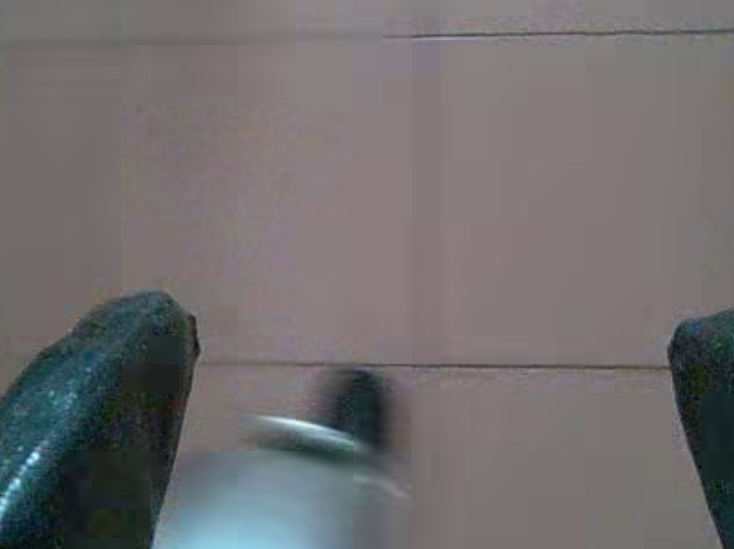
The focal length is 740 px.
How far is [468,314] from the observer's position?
2.131 ft

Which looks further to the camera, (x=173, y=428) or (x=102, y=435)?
(x=173, y=428)

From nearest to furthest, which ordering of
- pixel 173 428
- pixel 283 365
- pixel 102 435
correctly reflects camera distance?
pixel 102 435
pixel 173 428
pixel 283 365

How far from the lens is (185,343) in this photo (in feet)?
0.326

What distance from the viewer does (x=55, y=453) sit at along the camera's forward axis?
62 millimetres

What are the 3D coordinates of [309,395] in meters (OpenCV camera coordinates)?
(-0.051, 0.106, 0.639)

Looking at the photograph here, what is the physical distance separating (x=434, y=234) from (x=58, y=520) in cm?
60.2

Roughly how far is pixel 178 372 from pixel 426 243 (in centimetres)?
56.8

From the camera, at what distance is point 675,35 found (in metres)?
0.681

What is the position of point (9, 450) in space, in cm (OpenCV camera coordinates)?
(-3.0, 1.5, 6.2)

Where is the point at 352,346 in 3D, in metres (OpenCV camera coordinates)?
(-0.013, 0.063, 0.644)

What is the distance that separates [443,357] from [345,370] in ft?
0.282

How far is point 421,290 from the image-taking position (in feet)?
2.134

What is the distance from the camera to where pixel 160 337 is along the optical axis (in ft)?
0.287

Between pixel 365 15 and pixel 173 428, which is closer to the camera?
pixel 173 428

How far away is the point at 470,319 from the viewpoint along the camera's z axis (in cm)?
64.9

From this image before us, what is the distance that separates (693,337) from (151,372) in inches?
2.66

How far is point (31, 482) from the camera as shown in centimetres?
6.0

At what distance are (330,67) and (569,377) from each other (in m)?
0.346

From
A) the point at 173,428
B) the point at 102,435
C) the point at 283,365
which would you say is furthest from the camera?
the point at 283,365

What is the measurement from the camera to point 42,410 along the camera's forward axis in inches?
2.60

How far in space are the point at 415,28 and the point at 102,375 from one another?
2.119 ft

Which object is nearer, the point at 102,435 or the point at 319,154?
the point at 102,435
